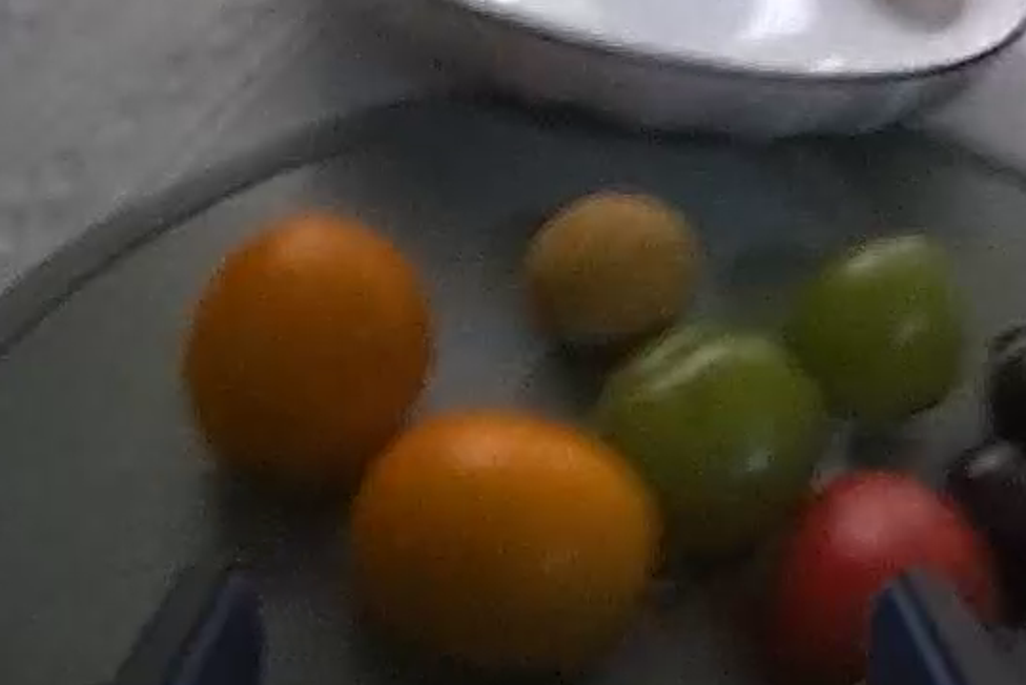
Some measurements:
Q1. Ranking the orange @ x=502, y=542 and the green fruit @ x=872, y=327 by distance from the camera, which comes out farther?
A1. The green fruit

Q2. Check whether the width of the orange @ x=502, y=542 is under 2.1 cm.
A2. No

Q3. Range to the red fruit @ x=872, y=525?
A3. 14.3 cm

